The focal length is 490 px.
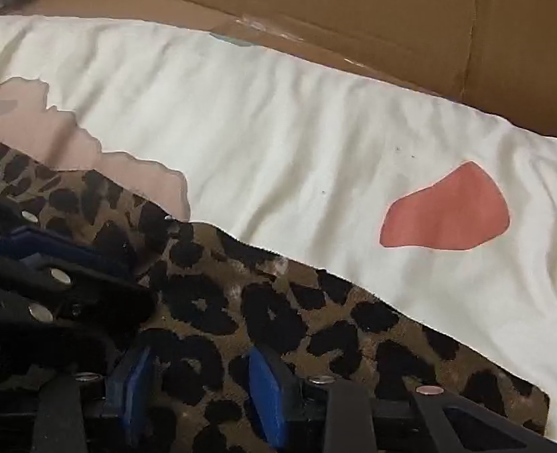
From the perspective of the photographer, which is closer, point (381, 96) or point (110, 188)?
point (110, 188)

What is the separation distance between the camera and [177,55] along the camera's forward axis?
36.4 cm

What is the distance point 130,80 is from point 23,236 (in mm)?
225

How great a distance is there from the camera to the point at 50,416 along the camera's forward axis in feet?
0.242

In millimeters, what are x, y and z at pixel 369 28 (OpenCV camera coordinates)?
(79, -163, 383)

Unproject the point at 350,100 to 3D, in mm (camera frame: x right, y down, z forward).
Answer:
(51, -86, 334)

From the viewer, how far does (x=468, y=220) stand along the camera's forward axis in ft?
0.868

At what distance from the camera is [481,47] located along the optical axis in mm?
326

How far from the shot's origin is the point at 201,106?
32.2 cm

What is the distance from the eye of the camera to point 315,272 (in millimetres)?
190

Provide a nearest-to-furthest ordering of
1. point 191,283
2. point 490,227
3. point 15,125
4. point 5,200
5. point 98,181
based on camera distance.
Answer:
point 5,200, point 191,283, point 98,181, point 490,227, point 15,125

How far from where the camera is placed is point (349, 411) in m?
0.085

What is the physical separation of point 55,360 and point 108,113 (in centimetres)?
23.3

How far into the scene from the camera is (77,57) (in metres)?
0.361

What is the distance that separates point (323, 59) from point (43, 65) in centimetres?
23.4

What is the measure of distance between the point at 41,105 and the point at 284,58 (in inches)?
7.28

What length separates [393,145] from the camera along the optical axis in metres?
0.306

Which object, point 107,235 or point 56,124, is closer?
point 107,235

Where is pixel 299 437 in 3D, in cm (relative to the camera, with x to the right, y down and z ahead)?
(0.5, 4.2, 9.3)

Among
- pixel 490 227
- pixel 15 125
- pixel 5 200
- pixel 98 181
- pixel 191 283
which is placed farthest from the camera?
pixel 15 125

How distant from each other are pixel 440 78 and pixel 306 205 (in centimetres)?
18.5

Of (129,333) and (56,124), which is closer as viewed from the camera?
(129,333)

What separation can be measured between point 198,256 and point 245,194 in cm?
8.8
